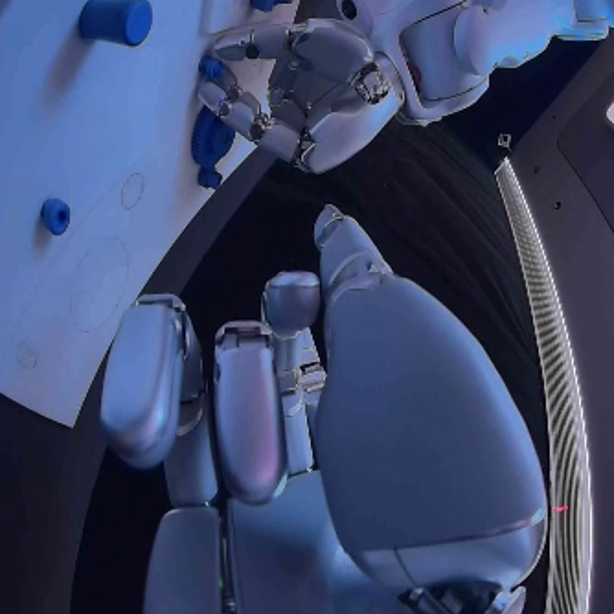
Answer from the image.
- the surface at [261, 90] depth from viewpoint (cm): 33.3
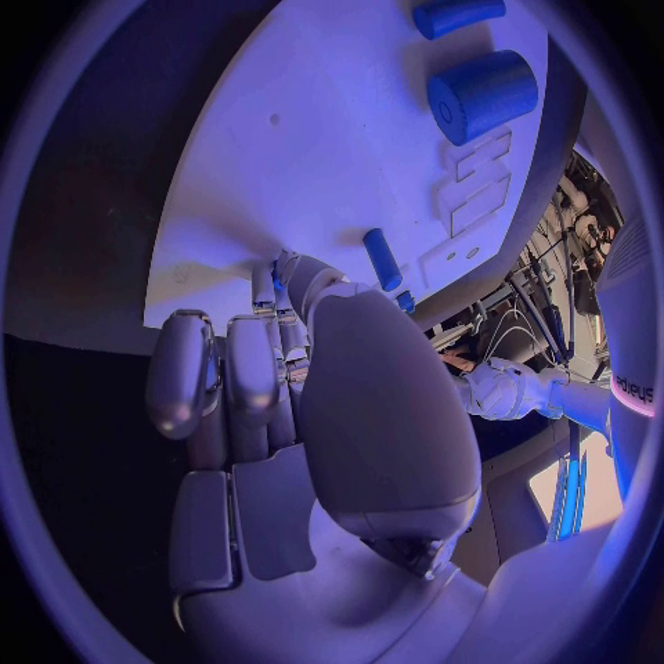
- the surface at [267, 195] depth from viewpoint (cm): 9.6
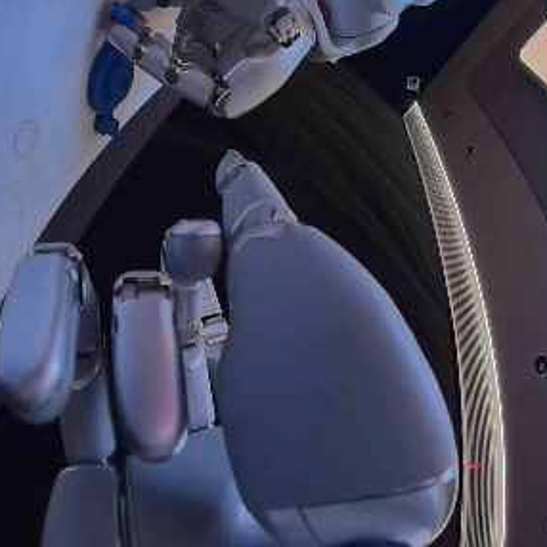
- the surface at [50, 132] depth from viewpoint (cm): 18.2
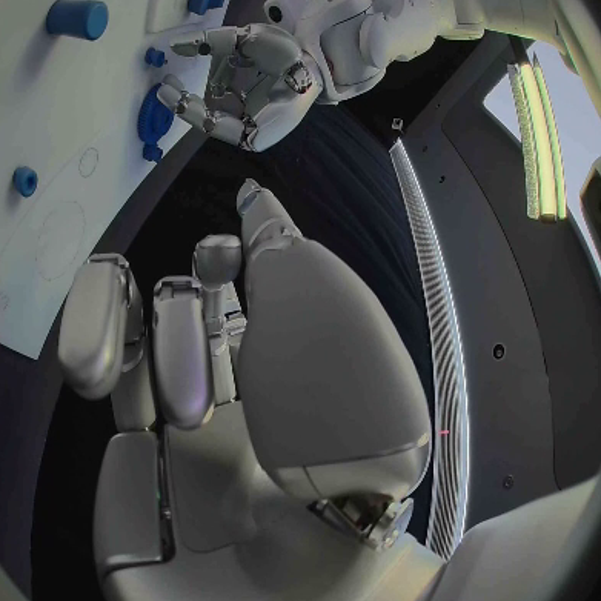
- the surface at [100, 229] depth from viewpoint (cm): 19.5
